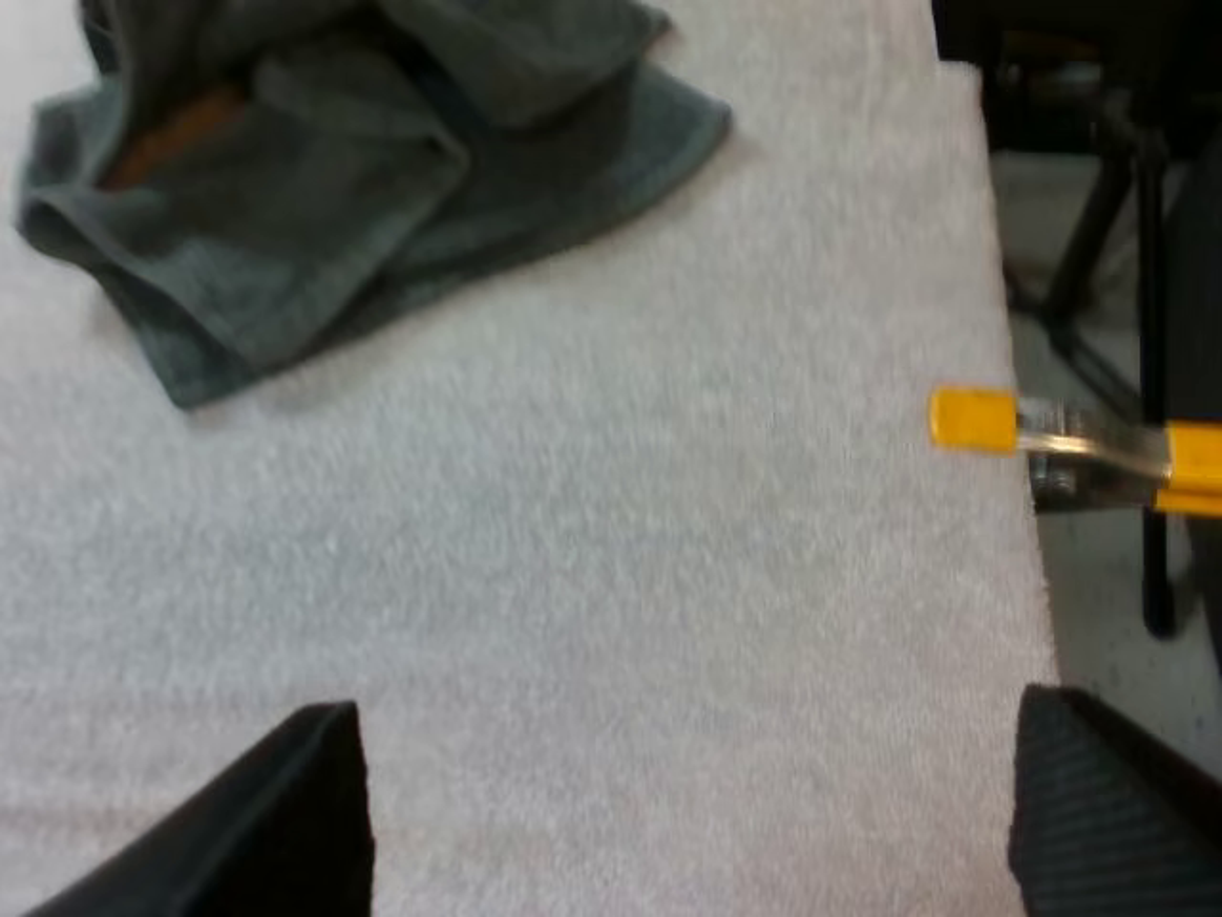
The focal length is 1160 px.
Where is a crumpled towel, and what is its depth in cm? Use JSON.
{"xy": [327, 172], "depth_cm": 48.7}
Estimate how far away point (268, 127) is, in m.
0.494
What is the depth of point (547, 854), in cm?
39.3
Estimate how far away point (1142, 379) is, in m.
0.913
